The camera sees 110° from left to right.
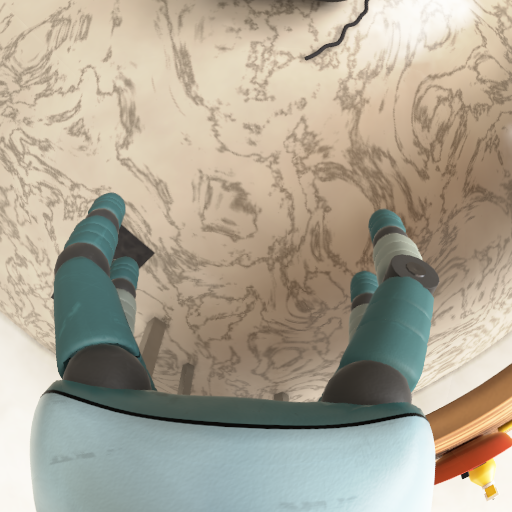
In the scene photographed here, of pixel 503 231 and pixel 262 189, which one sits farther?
pixel 503 231

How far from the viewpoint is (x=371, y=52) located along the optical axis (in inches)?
21.74

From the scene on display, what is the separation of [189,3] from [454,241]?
127.8 centimetres

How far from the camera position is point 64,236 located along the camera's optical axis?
0.89 metres

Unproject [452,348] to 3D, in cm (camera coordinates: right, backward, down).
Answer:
(134.5, -140.0, 63.3)

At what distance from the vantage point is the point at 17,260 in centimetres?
95.4

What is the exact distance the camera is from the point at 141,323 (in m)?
1.17

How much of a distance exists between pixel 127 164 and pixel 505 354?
264.7cm

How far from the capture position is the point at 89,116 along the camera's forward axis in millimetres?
642

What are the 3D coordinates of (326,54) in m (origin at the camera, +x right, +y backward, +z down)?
(0.194, -0.568, -0.554)

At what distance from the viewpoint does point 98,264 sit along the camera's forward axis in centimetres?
7.1

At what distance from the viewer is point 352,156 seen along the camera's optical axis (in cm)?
74.1

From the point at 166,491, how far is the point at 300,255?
94.5 centimetres

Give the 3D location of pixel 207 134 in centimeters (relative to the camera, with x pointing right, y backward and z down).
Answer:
(-14.0, -70.6, -35.1)

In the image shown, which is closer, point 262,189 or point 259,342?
point 262,189

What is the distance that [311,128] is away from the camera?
0.70 metres

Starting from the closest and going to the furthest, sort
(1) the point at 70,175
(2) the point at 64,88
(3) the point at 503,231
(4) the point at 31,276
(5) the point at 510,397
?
(5) the point at 510,397, (2) the point at 64,88, (1) the point at 70,175, (3) the point at 503,231, (4) the point at 31,276

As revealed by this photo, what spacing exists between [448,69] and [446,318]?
124.1 centimetres

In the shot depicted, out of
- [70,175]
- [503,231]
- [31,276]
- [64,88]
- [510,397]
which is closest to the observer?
[510,397]

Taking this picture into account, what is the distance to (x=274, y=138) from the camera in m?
0.72

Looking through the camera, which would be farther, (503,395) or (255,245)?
(255,245)

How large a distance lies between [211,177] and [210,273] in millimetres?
373

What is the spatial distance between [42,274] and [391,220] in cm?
142.1
